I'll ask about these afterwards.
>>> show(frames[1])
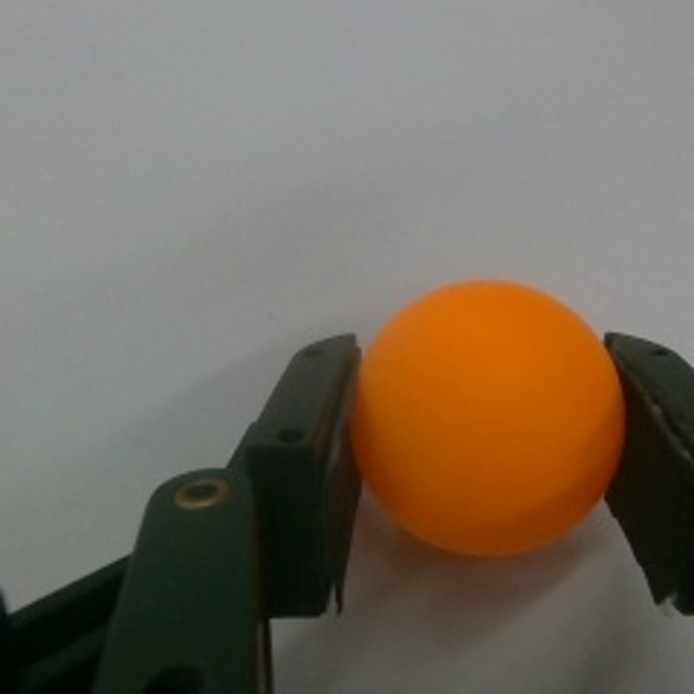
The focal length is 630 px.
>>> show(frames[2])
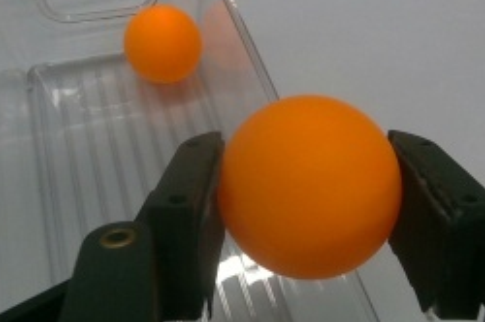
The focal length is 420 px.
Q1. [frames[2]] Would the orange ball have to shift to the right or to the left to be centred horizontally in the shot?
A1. Right.

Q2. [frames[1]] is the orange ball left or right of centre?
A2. Right.

